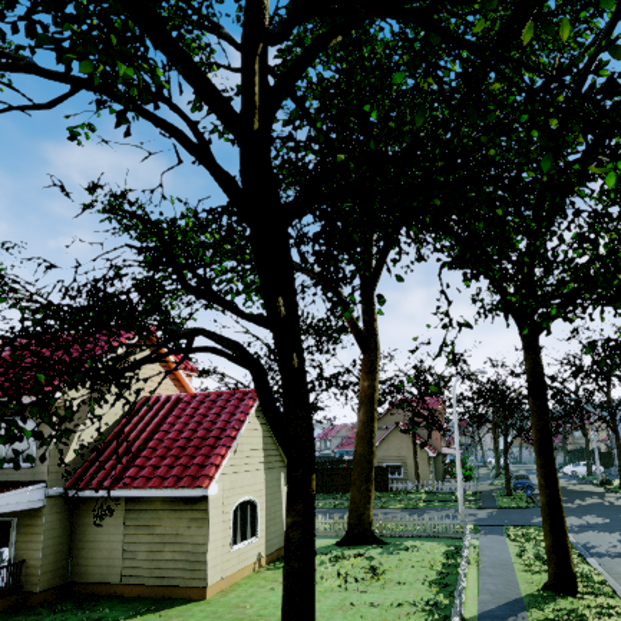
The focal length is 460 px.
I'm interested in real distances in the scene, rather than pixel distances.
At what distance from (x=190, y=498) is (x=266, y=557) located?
15.9 ft

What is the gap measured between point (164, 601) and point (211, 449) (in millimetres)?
4602

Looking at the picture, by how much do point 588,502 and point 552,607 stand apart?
2338 cm

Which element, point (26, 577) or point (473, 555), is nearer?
point (26, 577)

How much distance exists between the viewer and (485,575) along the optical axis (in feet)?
45.7

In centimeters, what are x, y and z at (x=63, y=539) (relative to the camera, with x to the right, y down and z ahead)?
(-788, 752, 1507)

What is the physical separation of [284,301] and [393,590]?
11015mm

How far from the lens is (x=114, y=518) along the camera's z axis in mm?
15020

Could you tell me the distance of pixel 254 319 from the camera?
649cm

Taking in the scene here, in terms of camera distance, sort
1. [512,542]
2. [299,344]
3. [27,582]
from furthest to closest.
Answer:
[512,542], [27,582], [299,344]

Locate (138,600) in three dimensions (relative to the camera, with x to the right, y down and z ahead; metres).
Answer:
(-5.17, 8.86, 13.65)

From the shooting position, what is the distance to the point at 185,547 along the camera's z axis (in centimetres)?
1387

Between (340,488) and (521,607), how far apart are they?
3168cm

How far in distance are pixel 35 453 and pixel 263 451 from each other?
24.1ft

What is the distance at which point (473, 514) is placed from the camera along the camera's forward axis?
1065 inches

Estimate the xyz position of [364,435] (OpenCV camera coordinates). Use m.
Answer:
(2.62, 6.00, 20.95)

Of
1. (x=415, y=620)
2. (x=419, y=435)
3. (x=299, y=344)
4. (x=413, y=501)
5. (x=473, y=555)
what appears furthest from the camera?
(x=419, y=435)

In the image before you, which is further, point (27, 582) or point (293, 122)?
point (27, 582)

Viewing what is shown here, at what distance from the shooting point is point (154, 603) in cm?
1327

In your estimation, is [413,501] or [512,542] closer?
[512,542]

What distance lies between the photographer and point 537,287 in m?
18.3

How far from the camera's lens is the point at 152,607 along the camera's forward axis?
12.7 metres

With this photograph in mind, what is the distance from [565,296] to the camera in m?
12.4
